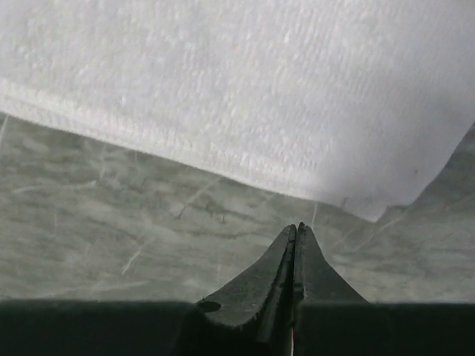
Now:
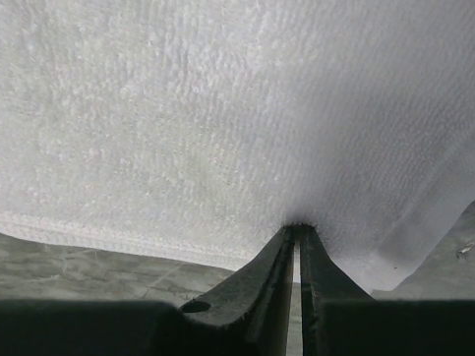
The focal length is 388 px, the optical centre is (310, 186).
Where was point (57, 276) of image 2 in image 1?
[94, 183]
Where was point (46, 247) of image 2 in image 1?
[86, 142]
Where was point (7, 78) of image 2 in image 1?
out of view
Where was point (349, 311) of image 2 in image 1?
on the gripper
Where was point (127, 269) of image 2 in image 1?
[166, 178]
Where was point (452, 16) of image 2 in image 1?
out of view
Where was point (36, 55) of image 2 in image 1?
out of view
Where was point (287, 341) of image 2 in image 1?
on the gripper
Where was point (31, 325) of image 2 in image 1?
on the gripper
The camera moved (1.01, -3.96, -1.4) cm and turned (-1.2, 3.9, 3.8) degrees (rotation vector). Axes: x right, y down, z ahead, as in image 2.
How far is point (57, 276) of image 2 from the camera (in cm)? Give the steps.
In image 1: (94, 183)
Lens distortion: small
Corrected for the turn = (94, 183) rotated by (1.2, -3.9, -3.8) degrees = (58, 190)
Disparity in y = 190 - 276 = -86 px
Pixels from centre = 190 - 186 = 4 px
Depth = (focal length × move down - pixels from centre × move ahead) / disparity = (388 × (-3.96) - 4 × (-1.4)) / (-86) = (-1536.48 - (-5.6)) / (-86) = -1530.88 / (-86) = 17.8 cm
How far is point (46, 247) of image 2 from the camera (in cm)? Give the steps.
In image 1: (86, 142)
Lens distortion: small
Corrected for the turn = (86, 142) rotated by (1.2, -3.9, -3.8) degrees = (46, 148)
Disparity in y = 148 - 247 = -99 px
Pixels from centre = 148 - 186 = -38 px
Depth = (focal length × move down - pixels from centre × move ahead) / disparity = (388 × (-3.96) - (-38) × (-1.4)) / (-99) = (-1536.48 - 53.2) / (-99) = -1589.68 / (-99) = 16.1 cm
